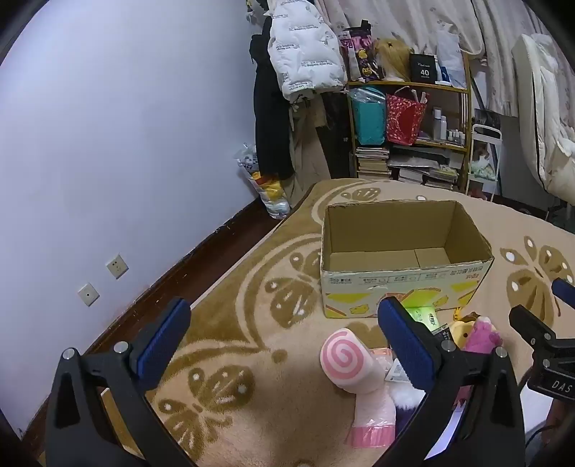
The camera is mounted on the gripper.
### How far away does the point at (336,172) sit from the point where this was shot (millimetres)?
about 1273 millimeters

### Quick one: depth of the point at (380,207) (millimetres)?
about 337 millimeters

### Please give distance of the point at (265,108) from the point at (288,113). Answer in millimetres.
about 124 millimeters

### I need the actual distance from the point at (325,213) to the point at (336,172), not the on-screen one. Answer in millimetres.
about 1020 millimeters

### Quick one: depth of the point at (221,357) (millimetres)?
about 298 millimeters

### So which is further, the point at (325,213) or the point at (265,108)?
the point at (265,108)

### Depth estimate for the point at (288,113), please. Answer in millimetres.
about 1023 millimeters

